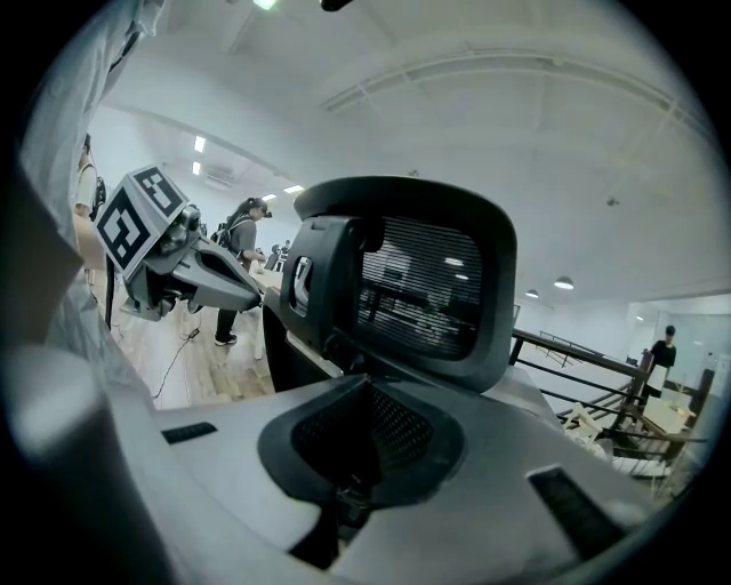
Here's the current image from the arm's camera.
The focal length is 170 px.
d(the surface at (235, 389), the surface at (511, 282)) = 1617 mm
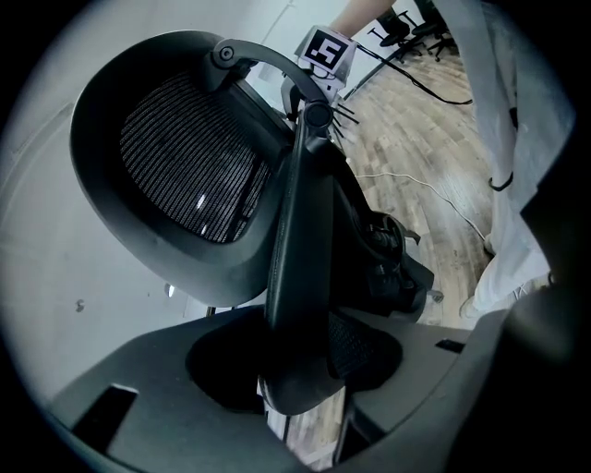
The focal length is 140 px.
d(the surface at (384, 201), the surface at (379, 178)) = 285 mm
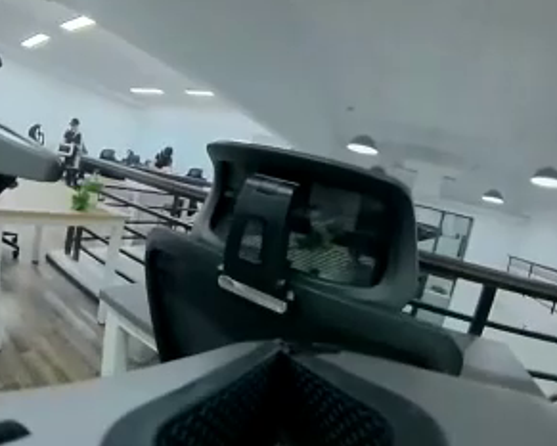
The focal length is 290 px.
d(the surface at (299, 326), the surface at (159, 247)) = 260 mm
